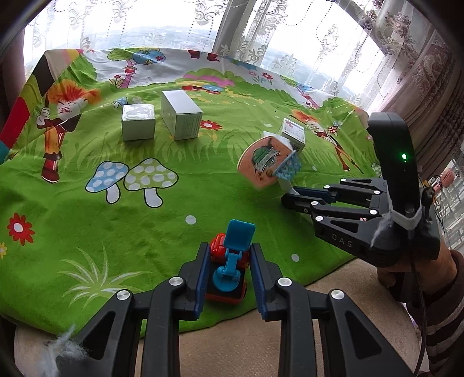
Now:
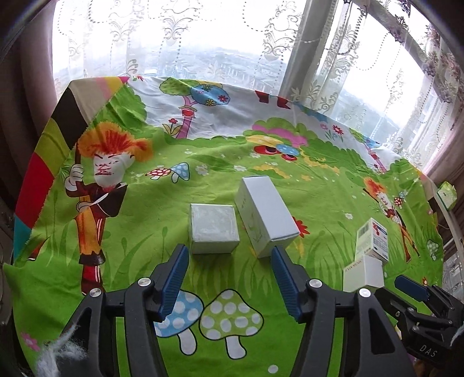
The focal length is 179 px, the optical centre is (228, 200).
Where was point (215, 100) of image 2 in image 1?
[153, 60]
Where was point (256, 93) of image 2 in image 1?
[188, 51]
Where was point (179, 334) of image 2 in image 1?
[107, 189]
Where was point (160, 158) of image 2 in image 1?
[106, 101]
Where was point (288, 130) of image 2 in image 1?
[216, 76]
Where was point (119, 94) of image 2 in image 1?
[76, 61]
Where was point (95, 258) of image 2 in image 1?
[55, 156]
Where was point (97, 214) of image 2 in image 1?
[59, 130]
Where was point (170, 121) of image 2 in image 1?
[115, 77]
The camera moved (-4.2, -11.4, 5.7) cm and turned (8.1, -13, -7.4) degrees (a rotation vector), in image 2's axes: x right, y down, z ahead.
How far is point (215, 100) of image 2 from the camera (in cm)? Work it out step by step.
Match in image 1: (153, 60)
Lens distortion: too large to triangulate
Depth by eye ≈ 37.5 cm
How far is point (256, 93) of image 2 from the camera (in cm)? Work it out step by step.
Match in image 1: (188, 51)
Lens distortion: too large to triangulate
Depth by eye ≈ 41.2 cm
